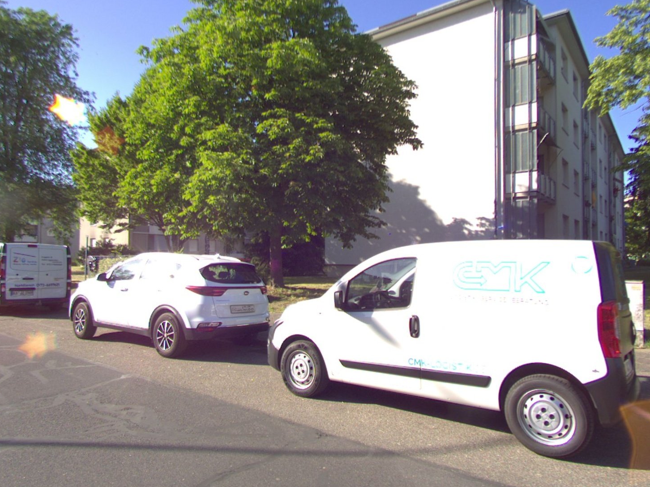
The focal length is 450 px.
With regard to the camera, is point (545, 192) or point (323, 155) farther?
point (545, 192)

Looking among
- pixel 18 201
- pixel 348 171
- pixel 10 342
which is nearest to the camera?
pixel 10 342

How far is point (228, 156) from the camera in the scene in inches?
424

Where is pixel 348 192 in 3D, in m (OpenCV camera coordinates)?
(0.76, -1.59, 14.53)

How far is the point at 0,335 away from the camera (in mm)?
8825

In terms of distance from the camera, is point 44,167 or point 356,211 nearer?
point 356,211

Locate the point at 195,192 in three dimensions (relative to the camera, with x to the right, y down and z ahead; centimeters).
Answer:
(-335, -129, 1142)

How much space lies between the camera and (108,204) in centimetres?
1983

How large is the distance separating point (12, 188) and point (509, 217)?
1287 inches

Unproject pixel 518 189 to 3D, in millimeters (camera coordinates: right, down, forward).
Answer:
(7723, -2090, 18132)

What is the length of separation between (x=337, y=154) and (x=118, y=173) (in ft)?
35.9

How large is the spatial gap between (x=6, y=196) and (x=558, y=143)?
33.2 m

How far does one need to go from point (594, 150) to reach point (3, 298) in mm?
35947

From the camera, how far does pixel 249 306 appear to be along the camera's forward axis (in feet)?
23.7

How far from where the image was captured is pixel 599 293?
3407mm

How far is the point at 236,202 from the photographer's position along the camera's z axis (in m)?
11.9

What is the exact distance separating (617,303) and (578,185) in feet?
84.8

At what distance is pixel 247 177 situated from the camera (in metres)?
12.4

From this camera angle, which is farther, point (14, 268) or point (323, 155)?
point (14, 268)

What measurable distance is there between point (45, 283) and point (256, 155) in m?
6.80

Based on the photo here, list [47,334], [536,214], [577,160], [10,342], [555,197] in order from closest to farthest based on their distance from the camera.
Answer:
[10,342]
[47,334]
[536,214]
[555,197]
[577,160]

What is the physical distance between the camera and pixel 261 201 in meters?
11.9

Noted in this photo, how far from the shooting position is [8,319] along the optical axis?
11.5 metres
